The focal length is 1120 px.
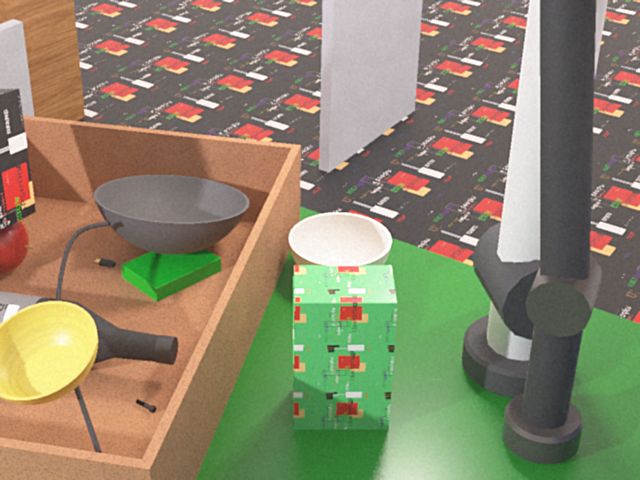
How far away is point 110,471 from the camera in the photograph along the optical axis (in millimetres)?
927

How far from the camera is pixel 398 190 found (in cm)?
319.0

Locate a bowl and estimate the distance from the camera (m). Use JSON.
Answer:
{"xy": [45, 352], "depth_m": 1.088}

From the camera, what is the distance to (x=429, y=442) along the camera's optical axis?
1.128 m

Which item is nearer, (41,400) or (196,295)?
(41,400)

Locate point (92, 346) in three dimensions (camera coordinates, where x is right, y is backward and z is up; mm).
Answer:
(-211, -1037, -99)

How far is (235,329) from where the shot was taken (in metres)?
1.172

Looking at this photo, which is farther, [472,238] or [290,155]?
[472,238]

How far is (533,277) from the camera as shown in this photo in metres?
1.113

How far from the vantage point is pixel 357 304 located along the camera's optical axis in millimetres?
1059

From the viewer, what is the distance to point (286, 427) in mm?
1143

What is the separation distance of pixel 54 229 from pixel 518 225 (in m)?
0.644

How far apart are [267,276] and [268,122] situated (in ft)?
7.491

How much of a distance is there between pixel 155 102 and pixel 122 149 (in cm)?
224.0

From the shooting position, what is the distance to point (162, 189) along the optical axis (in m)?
1.448

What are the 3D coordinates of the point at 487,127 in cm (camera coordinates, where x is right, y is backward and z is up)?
(53.2, -355.0, 35.7)

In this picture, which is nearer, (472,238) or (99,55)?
(472,238)

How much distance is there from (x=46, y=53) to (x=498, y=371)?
2465 millimetres
